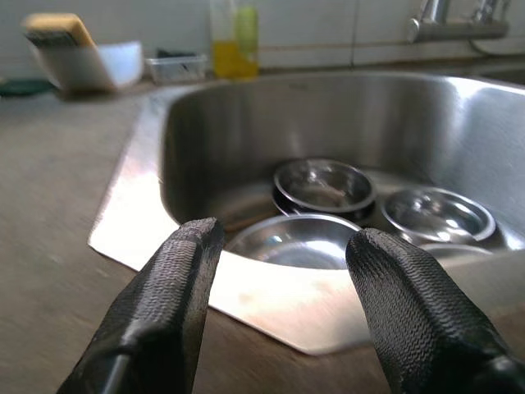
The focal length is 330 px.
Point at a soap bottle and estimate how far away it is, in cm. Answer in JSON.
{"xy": [234, 18], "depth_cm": 47.1}
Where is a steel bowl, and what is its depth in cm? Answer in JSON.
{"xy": [425, 213], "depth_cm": 49.4}
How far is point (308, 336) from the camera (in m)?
0.098
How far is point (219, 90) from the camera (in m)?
0.488
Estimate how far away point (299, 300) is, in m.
0.110
